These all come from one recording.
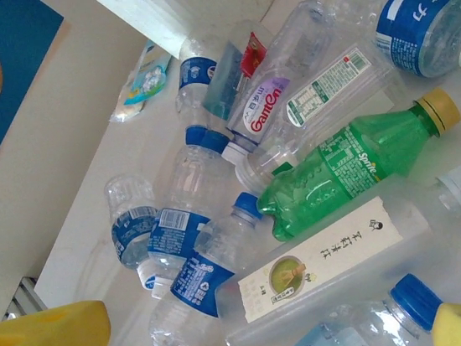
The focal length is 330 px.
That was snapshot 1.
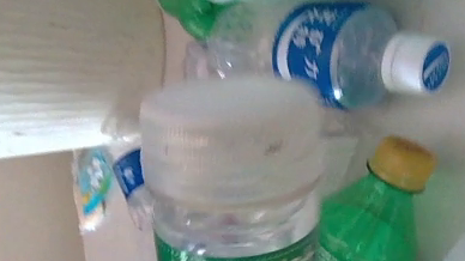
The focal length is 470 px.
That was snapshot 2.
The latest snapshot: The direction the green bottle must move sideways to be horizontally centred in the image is left.
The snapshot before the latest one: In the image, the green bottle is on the right.
